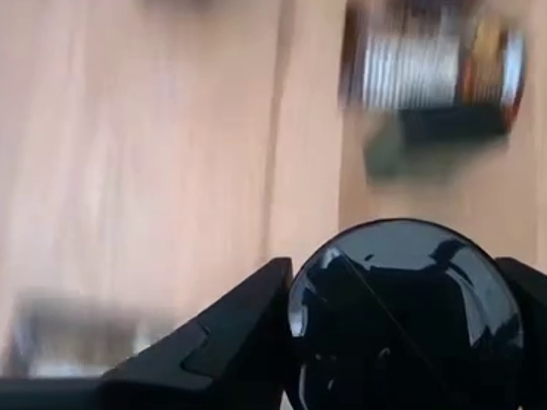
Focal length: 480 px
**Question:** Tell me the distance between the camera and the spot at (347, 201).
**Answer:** Approximately 30.1 centimetres.

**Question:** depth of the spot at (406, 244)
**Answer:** Roughly 8.1 centimetres from the viewpoint.

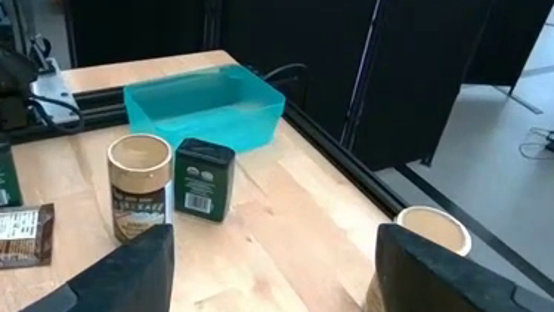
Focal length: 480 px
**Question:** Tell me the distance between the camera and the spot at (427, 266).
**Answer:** Approximately 8.5 centimetres.

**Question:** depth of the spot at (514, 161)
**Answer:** Roughly 233.1 centimetres from the viewpoint.

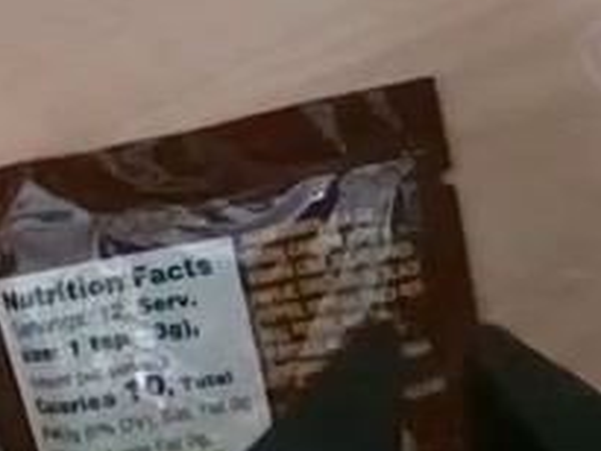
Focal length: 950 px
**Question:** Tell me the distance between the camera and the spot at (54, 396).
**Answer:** Approximately 15.2 centimetres.

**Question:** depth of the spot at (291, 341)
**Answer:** Roughly 14.5 centimetres from the viewpoint.

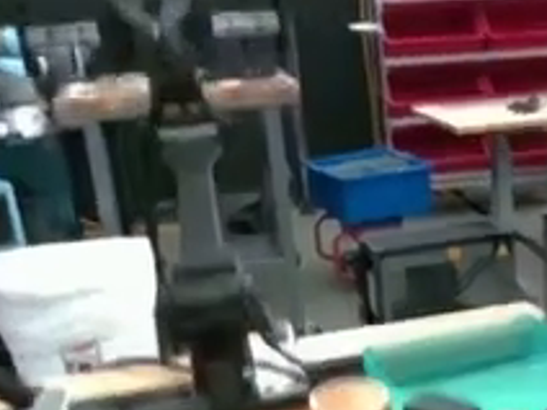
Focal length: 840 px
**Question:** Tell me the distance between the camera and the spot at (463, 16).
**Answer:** Approximately 393.1 centimetres.

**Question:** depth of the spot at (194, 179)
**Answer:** Roughly 84.7 centimetres from the viewpoint.

